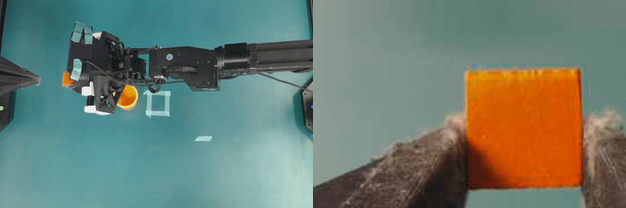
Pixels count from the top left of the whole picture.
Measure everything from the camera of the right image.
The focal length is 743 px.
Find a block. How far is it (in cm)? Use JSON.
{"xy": [523, 127], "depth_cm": 15.5}
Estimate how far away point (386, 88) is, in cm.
33.7
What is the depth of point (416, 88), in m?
0.34
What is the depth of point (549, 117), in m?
0.15
